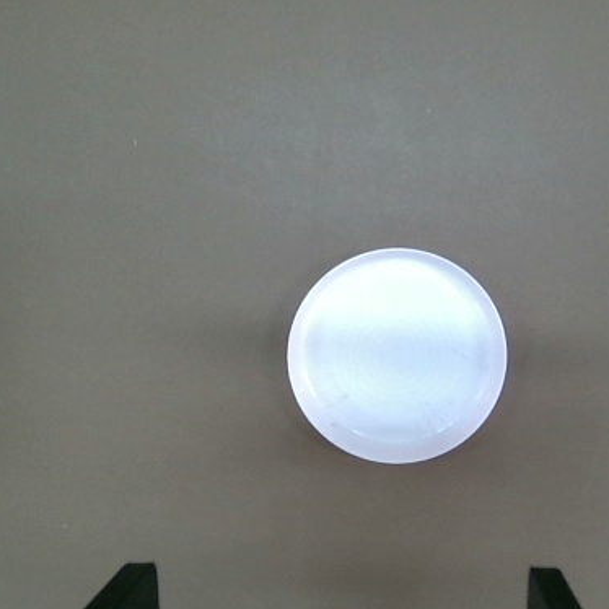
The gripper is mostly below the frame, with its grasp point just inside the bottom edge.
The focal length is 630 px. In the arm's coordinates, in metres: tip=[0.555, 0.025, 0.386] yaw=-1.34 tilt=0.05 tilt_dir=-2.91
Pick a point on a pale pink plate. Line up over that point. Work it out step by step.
Pale pink plate: pixel (398, 355)
Where the gripper would land: (373, 350)
Error right in the image ≈ 0.021 m
Error up in the image ≈ -0.005 m
Image right, in the arm's axes = (cos(yaw), sin(yaw)) = (cos(-1.34), sin(-1.34)) = (0.229, -0.973)
Image up, in the arm's axes = (-sin(yaw), cos(yaw)) = (0.973, 0.229)
Move = error right · image right + error up · image up = 0.021 · (0.229, -0.973) + (-0.005) · (0.973, 0.229) = (0.000, -0.022) m
Target = tip + move = (0.555, 0.025) + (0.000, -0.022) = (0.555, 0.003) m
Distance to move = √(0.000² + (-0.022)²) = 0.022 m
Lined up before moving (within 0.02 m)? 0.022 ≥ 0.02, so no
